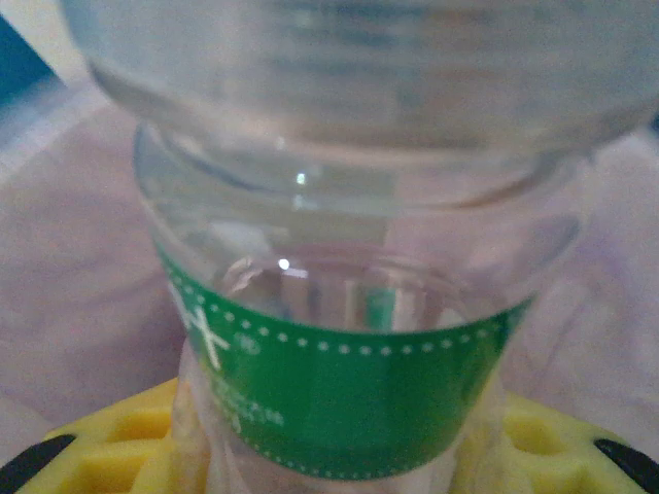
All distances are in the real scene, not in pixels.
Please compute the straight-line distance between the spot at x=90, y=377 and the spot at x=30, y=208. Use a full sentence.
As the crow flies, the spot at x=90, y=377 to the spot at x=30, y=208 is 9.0 centimetres.
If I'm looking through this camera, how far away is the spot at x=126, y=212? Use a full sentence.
The depth of the spot at x=126, y=212 is 17.8 centimetres.
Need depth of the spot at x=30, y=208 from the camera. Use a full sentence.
The depth of the spot at x=30, y=208 is 14.2 centimetres.
